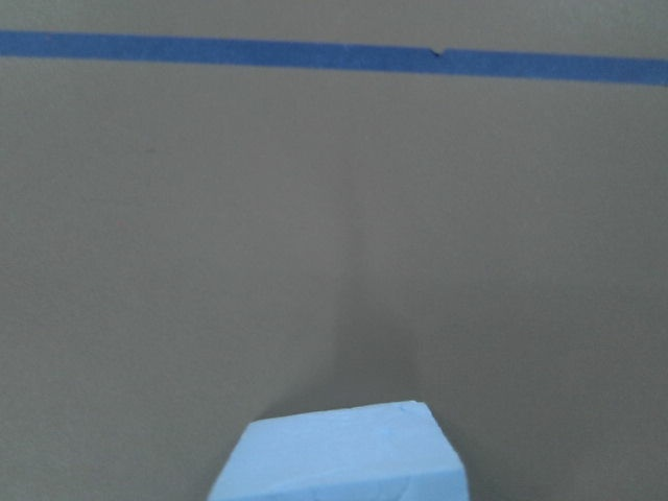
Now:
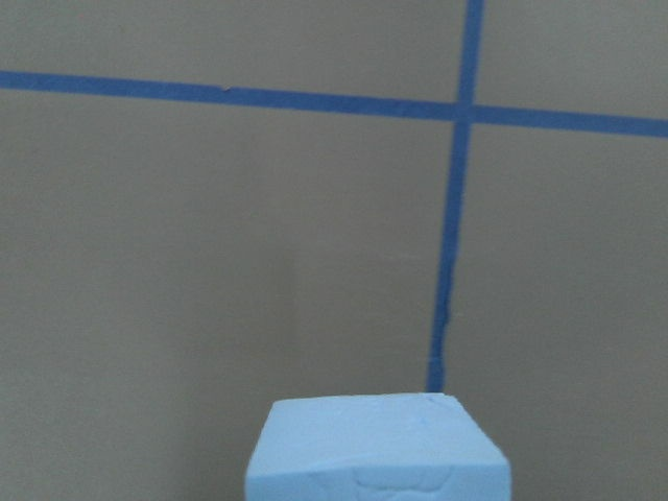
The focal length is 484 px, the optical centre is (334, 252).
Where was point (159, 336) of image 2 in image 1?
hidden
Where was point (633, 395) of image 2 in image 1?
out of view
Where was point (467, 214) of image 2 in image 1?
out of view
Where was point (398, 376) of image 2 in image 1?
[652, 476]
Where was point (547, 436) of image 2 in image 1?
out of view
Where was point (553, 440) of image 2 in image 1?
out of view
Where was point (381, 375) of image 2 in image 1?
[628, 475]
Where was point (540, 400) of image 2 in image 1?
out of view
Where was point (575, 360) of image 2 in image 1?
out of view
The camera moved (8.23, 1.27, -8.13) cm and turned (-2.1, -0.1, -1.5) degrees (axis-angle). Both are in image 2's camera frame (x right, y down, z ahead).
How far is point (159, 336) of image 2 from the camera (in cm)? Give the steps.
In image 1: hidden, so can't triangulate
Depth ≈ 26.5 cm
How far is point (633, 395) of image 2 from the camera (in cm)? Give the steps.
In image 1: out of view, so can't triangulate
Depth ≈ 26.5 cm
